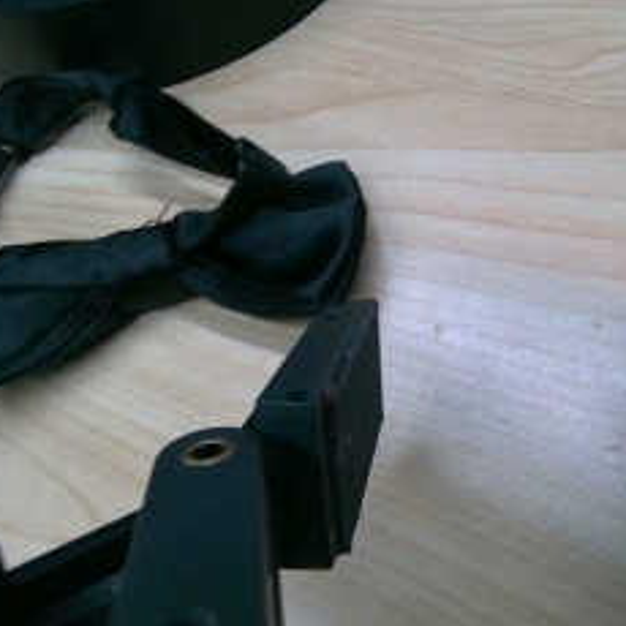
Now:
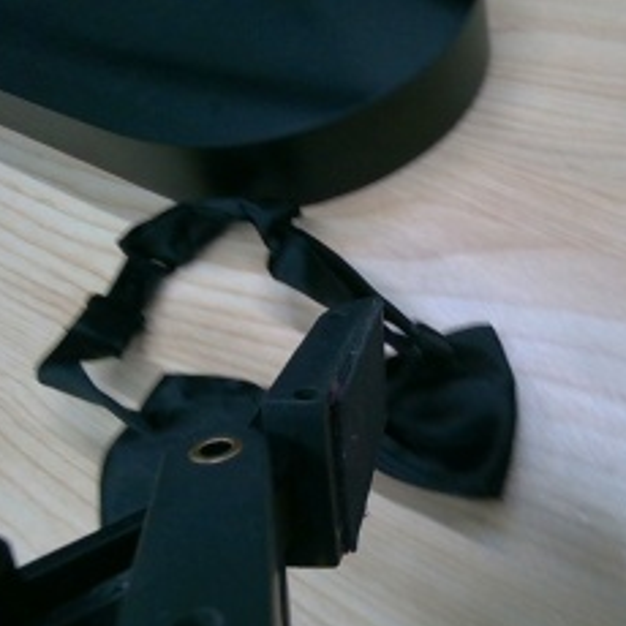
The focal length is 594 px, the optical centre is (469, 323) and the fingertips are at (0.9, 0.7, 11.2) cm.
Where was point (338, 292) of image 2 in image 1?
[183, 146]
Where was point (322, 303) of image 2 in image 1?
[174, 160]
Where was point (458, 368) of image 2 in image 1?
[303, 200]
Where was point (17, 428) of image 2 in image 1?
out of view
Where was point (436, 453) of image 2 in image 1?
[273, 278]
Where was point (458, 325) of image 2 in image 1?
[310, 167]
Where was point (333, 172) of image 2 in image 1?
[195, 47]
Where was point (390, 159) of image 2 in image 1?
[255, 34]
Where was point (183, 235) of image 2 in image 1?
[30, 115]
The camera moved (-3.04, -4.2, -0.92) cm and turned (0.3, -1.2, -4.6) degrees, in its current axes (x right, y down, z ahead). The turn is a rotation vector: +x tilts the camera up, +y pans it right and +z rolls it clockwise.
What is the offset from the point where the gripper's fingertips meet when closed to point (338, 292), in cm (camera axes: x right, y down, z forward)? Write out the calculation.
In image 1: (183, 146)
Lens distortion: small
Without the rotation = (183, 146) rotated by (-0.3, 1.2, 4.6) degrees = (213, 129)
Shift in y = 129 - 292 = -163 px
Pixels from centre = 129 - 323 = -194 px
Depth = (focal length * move down - pixels from centre * move ahead) / shift = (594 * (-4.2) - (-194) * (-0.92)) / (-163) = (-2494.8 - 178.48) / (-163) = -2673.28 / (-163) = 16.4 cm
Right of the camera = (x - centre x) * depth / focal length = (338 - 469) * 16.4 / 594 = -3.6 cm
Down from the camera = (y - centre y) * depth / focal length = (292 - 323) * 16.4 / 594 = -0.9 cm
From the fingertips = (right, down, depth) - fingertips = (-3.6, -0.9, 16.4) - (0.9, 0.7, 11.2) = (-4.5, -1.6, 5.2) cm
Is that point where the fingertips would close? no
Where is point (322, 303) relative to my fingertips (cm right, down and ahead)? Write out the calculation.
In image 1: (174, 160)
Lens distortion: small
Without the rotation = (174, 160) rotated by (-0.3, 1.2, 4.6) degrees = (203, 143)
Shift in y = 143 - 303 = -160 px
Pixels from centre = 143 - 323 = -180 px
Depth = (focal length * move down - pixels from centre * move ahead) / shift = (594 * (-4.2) - (-180) * (-0.92)) / (-160) = (-2494.8 - 165.6) / (-160) = -2660.4 / (-160) = 16.6 cm
Right of the camera = (x - centre x) * depth / focal length = (322 - 469) * 16.6 / 594 = -4.1 cm
Down from the camera = (y - centre y) * depth / focal length = (303 - 323) * 16.6 / 594 = -0.6 cm
From the fingertips = (right, down, depth) - fingertips = (-4.1, -0.6, 16.6) - (0.9, 0.7, 11.2) = (-5.0, -1.3, 5.4) cm
Is that point where the fingertips would close? no
